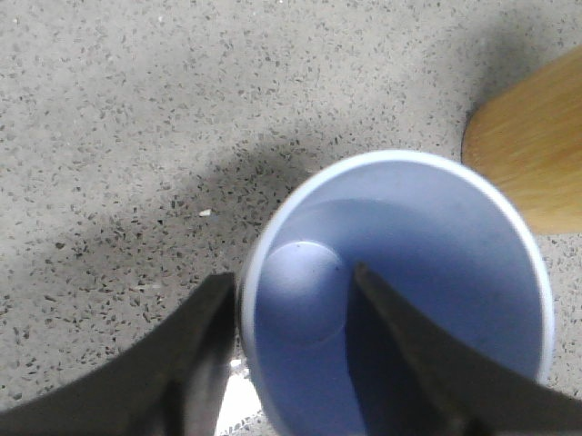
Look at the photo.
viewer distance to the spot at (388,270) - 0.175 meters
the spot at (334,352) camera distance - 0.188 meters
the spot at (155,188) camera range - 0.200 meters
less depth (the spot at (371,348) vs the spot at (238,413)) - the spot at (371,348)
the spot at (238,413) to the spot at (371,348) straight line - 0.117 meters
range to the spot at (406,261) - 0.163 meters
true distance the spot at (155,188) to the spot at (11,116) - 0.067 meters
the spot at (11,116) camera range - 0.193 meters
